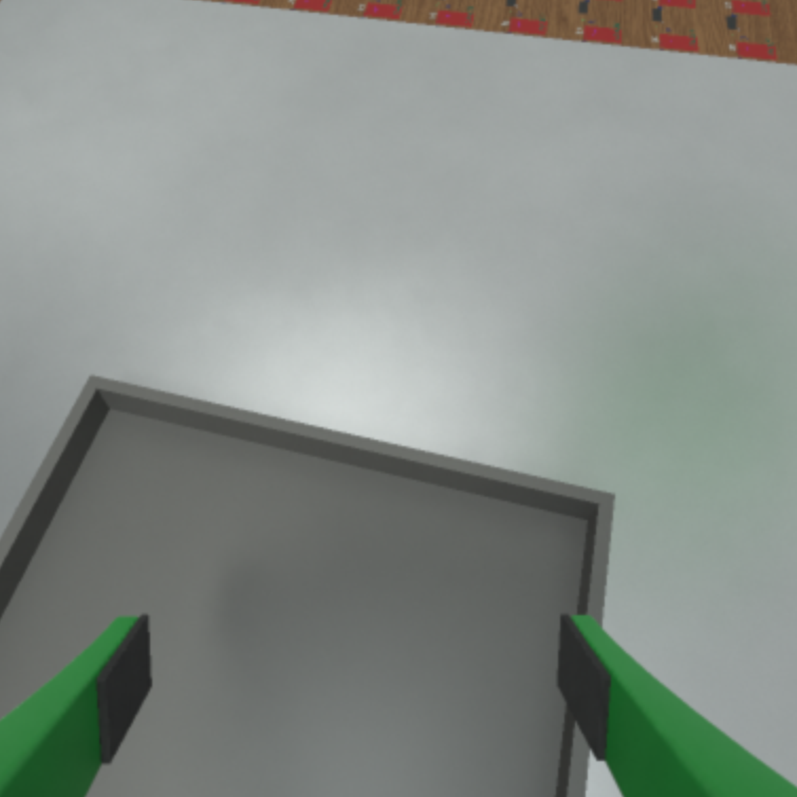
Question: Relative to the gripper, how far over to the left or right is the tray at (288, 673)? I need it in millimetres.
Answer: That's 16 mm left.

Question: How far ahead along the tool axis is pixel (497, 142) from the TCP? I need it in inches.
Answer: 5.8 in forward.

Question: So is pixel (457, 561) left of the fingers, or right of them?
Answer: The answer is right.

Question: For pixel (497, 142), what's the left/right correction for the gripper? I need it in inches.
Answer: 2.1 in right, approximately.

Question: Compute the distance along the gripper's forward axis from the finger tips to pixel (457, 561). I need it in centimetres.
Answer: 4.4 cm or so.

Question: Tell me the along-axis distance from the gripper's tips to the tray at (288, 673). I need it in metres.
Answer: Roughly 0.028 m.

